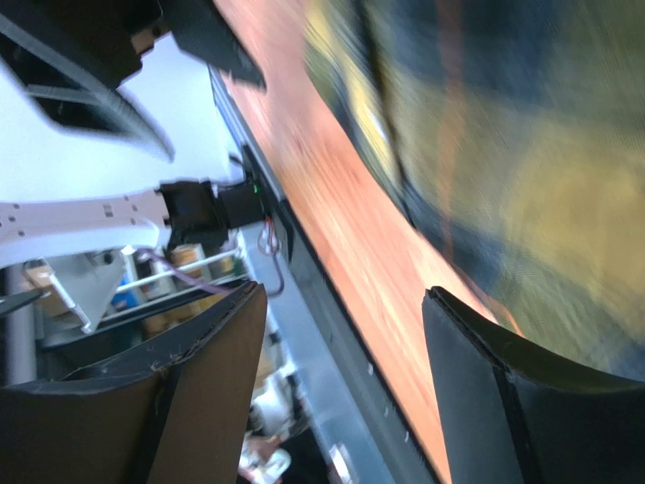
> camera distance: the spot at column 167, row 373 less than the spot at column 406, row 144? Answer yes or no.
Yes
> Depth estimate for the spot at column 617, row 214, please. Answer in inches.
About 5.2 in
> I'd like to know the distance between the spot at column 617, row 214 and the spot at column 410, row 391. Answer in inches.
About 10.3 in
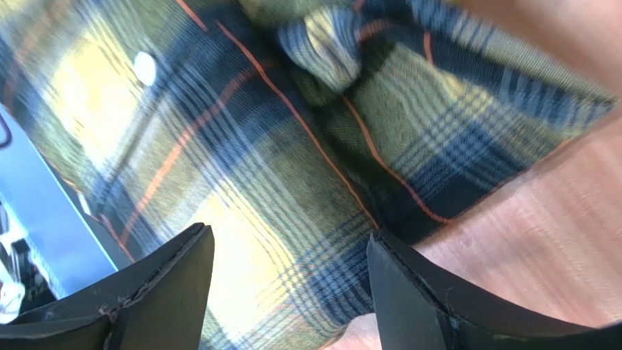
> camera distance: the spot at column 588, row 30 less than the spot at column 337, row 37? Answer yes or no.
Yes
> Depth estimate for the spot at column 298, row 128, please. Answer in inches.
About 6.6 in
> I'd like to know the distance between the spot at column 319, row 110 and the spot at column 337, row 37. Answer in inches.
About 1.8 in
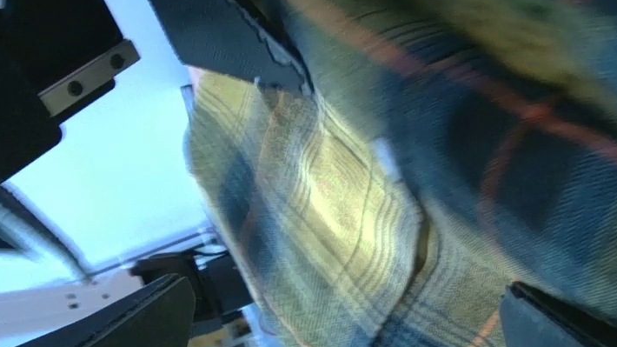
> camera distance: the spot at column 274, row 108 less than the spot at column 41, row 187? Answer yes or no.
Yes
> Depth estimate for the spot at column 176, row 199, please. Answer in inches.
About 37.3 in
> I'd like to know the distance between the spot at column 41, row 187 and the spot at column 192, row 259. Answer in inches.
About 14.0 in
